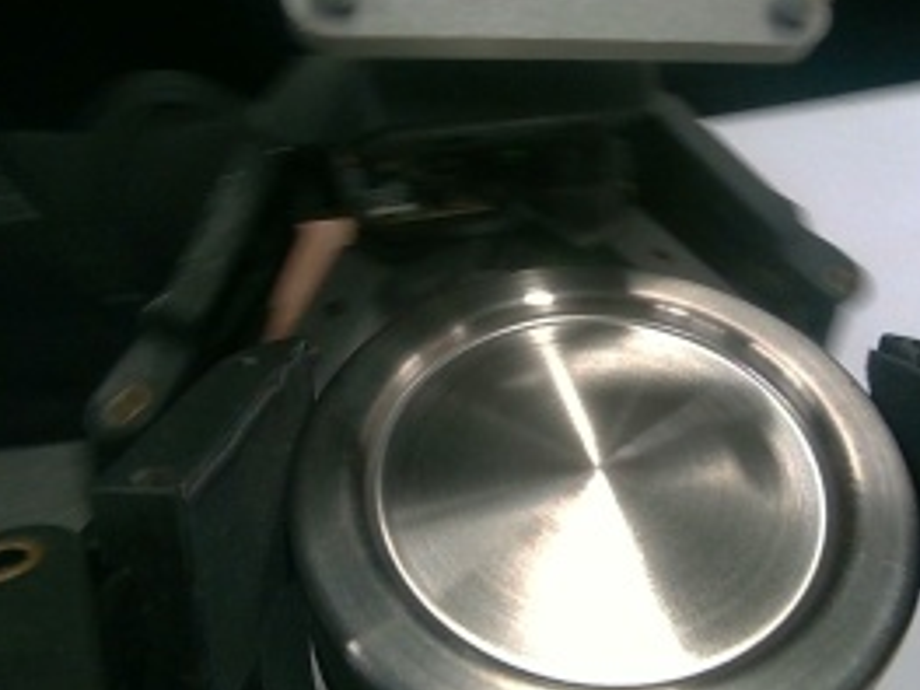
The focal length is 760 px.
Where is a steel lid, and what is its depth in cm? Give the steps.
Pixel: (603, 530)
Edge pixels: (295, 513), (911, 513)
Size in pixels = 911 - 295 = 616 px
Physical size ≈ 6.1 cm
Distance = focal length × physical size / size in pixels = 760 × 6.1 / 616 = 7.5 cm
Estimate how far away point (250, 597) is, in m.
0.073
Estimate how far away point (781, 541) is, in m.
0.074
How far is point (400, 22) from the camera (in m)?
0.079
